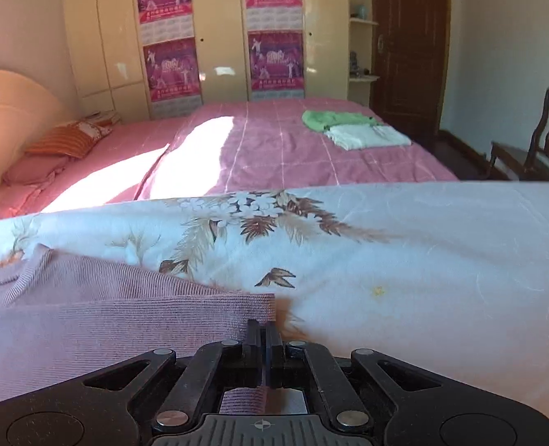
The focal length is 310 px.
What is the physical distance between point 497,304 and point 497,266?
0.139 ft

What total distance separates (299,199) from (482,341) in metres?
0.188

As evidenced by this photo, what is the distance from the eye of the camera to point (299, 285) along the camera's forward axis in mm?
189

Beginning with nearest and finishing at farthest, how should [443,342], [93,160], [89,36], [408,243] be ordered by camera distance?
[443,342] → [408,243] → [93,160] → [89,36]

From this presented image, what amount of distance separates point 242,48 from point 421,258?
219.0cm

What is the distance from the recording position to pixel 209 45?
6.233 ft

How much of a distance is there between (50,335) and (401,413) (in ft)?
0.673

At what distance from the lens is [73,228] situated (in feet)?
0.826

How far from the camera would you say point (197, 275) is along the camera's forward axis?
19.9 centimetres

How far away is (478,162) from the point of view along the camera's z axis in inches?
90.70

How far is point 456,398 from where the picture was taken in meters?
0.054

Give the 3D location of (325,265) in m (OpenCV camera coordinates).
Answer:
(0.034, 0.028, 0.203)

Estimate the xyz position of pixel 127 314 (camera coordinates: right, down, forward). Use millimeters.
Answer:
(-91, 55, 168)

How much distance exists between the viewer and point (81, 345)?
0.149 m

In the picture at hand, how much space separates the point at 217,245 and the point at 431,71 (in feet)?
10.355

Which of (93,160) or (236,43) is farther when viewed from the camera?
(236,43)

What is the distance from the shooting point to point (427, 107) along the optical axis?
2.678 metres

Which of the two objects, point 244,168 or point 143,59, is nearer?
point 244,168

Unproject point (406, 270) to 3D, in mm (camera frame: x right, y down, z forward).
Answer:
(91, 31, 195)

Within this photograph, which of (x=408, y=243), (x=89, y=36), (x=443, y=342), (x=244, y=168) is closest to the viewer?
(x=443, y=342)

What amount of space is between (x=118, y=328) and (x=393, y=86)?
9.847 feet

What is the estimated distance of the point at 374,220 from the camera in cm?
24.3

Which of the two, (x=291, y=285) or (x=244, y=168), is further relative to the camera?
(x=244, y=168)
